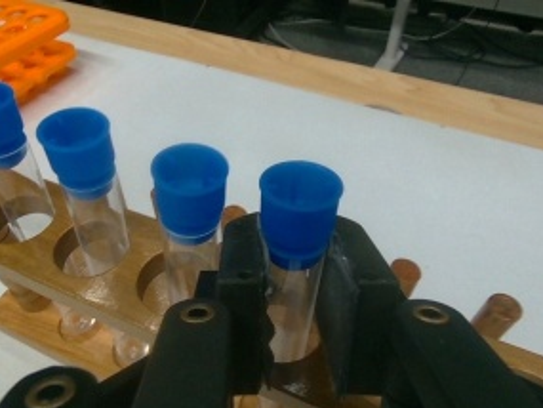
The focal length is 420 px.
Does the width of the blue screw cap near x=301, y=185 exceed 3 centimetres? Yes or no?
no

I want to know how far the blue screw cap near x=301, y=185 is from the blue-capped tube near x=189, y=166.
2.7 centimetres

length the blue screw cap near x=301, y=185 please
2.0 centimetres

